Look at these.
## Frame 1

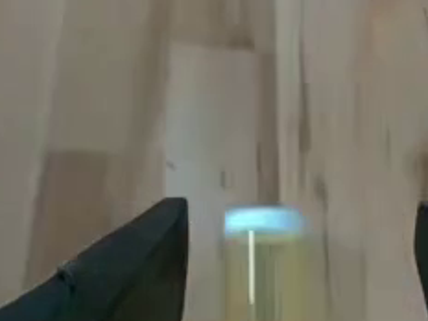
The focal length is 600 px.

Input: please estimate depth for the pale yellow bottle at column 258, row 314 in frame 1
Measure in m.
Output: 0.209
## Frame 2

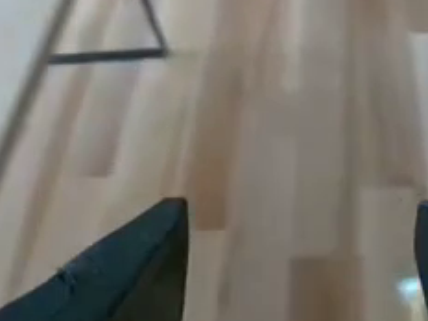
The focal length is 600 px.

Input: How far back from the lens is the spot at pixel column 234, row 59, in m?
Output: 0.486
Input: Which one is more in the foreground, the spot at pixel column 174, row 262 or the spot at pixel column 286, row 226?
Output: spot at pixel column 174, row 262
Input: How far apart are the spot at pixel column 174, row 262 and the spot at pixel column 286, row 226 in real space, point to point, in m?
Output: 0.301
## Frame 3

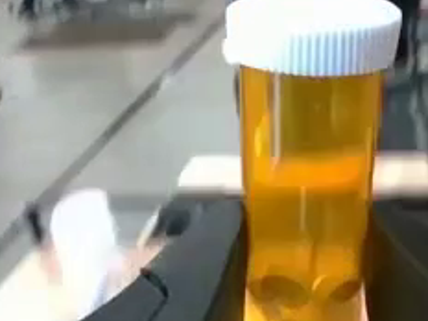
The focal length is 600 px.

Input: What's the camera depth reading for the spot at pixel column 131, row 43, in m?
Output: 4.707
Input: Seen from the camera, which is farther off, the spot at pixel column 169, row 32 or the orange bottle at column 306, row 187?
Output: spot at pixel column 169, row 32
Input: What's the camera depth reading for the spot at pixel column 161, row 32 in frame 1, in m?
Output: 0.245
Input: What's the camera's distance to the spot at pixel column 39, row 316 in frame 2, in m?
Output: 0.066
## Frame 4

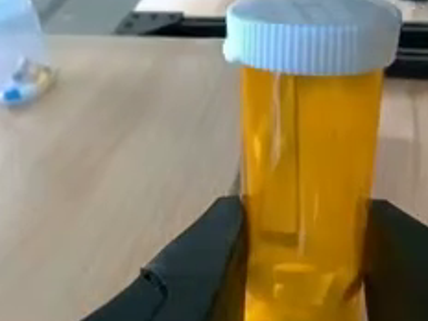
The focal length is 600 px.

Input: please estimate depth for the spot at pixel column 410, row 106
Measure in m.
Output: 0.484
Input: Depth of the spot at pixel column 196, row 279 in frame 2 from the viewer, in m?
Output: 0.380
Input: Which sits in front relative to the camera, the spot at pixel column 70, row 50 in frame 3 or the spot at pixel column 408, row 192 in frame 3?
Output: spot at pixel column 408, row 192 in frame 3
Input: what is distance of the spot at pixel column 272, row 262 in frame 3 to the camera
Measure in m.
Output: 0.099
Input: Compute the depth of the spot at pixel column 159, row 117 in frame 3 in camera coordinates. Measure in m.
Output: 3.323
